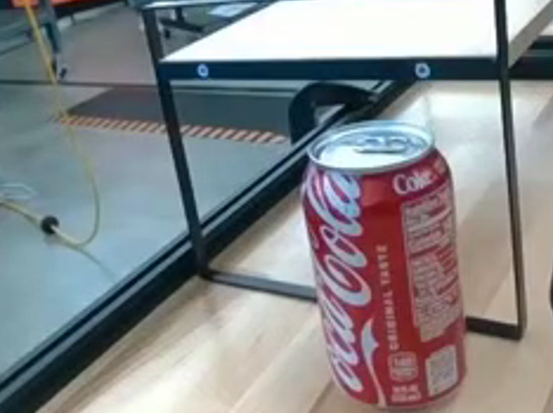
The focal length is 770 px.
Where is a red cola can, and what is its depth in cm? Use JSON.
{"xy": [379, 201], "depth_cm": 30.9}
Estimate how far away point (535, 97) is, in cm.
66.5
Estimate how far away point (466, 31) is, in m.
0.364
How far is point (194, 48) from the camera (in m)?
0.455
